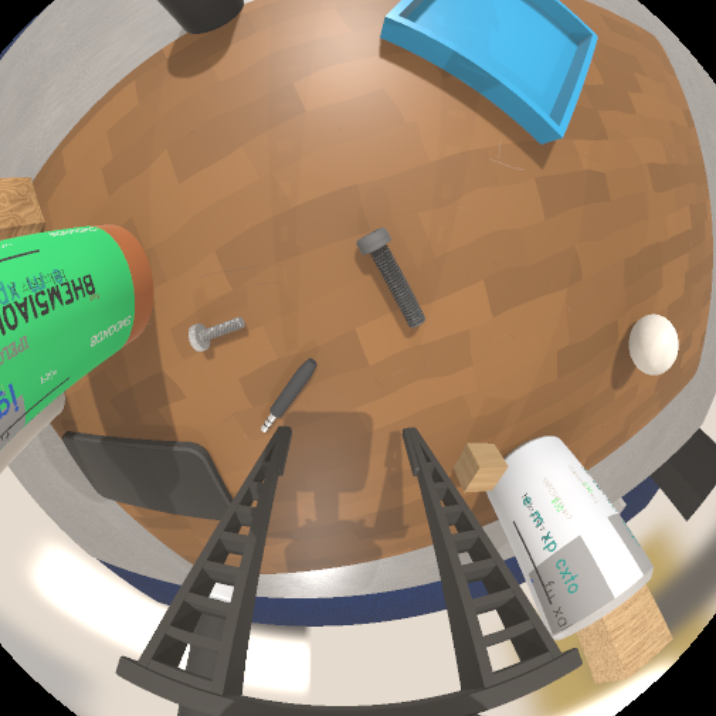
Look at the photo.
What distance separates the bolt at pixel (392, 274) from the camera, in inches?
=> It's about 3.9 in away.
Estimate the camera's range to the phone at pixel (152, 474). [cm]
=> 14.2 cm.
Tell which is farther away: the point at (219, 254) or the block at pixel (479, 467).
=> It's the block at pixel (479, 467).
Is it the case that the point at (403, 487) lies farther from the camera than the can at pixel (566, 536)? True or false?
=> True
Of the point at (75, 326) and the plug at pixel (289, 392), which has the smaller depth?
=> That's the point at (75, 326).
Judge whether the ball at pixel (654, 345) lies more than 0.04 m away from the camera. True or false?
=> True
